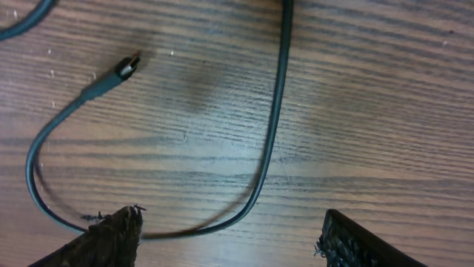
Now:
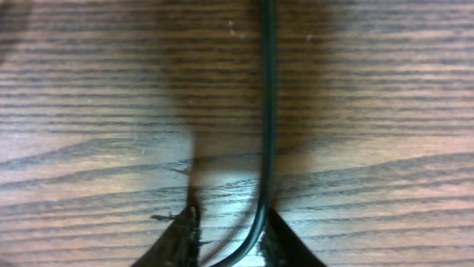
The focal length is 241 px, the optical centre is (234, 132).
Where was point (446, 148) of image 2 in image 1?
[365, 174]
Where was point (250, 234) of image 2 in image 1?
[245, 208]
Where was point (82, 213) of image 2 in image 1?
[134, 180]
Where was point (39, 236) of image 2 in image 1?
[98, 190]
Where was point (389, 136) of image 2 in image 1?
[335, 162]
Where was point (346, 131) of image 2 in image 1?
[311, 156]
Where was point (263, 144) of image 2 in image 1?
[262, 156]
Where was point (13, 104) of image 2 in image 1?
[114, 109]
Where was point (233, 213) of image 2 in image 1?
[235, 194]
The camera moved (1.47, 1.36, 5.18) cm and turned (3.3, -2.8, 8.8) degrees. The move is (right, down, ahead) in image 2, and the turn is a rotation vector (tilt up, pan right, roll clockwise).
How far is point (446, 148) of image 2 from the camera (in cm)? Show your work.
Same point in image 1: (365, 174)
Lens distortion: small
Corrected for the turn = (365, 174) rotated by (-3.3, 2.8, -8.8) degrees = (388, 167)
Parallax in x = 388 - 446 = -58 px
Pixels from centre = 388 - 234 = 154 px
Depth = (focal length × move right - pixels from centre × move ahead) / parallax = (241 × 1.47 - 154 × 5.18) / (-58) = (354.27 - 797.72) / (-58) = -443.45 / (-58) = 7.6 cm
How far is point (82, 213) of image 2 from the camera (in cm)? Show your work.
Same point in image 1: (134, 180)
Lens distortion: small
Corrected for the turn = (134, 180) rotated by (-3.3, 2.8, -8.8) degrees = (156, 207)
Parallax in x = 156 - 82 = 74 px
Pixels from centre = 156 - 234 = -78 px
Depth = (focal length × move right - pixels from centre × move ahead) / parallax = (241 × 1.47 - (-78) × 5.18) / 74 = (354.27 - (-404.04)) / 74 = 758.31 / 74 = 10.2 cm
